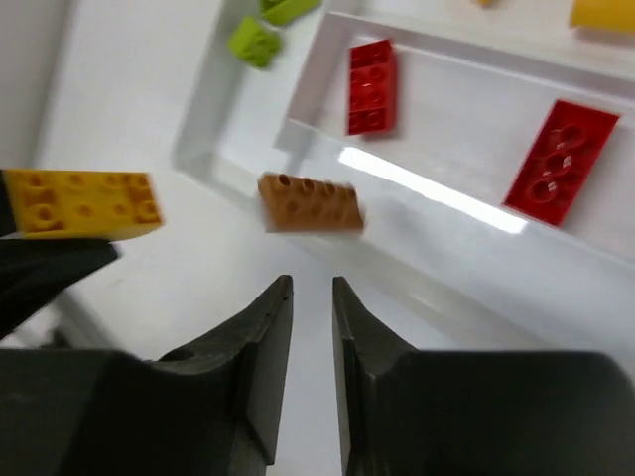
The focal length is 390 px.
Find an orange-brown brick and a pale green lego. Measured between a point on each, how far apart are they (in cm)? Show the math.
Orange-brown brick: at (299, 203), depth: about 21.0 cm
Pale green lego: at (252, 44), depth: about 32.1 cm
Offset across the image: about 14.9 cm
Depth offset = 32.1 - 21.0 = 11.1 cm
Total distance = sqrt(offset across the image^2 + depth offset^2) = sqrt(14.9^2 + 11.1^2) = 18.6 cm
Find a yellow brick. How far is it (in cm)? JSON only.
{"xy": [56, 203], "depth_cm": 17.2}
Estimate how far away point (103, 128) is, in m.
0.49
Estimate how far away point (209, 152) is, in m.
0.38
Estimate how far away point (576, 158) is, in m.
0.20
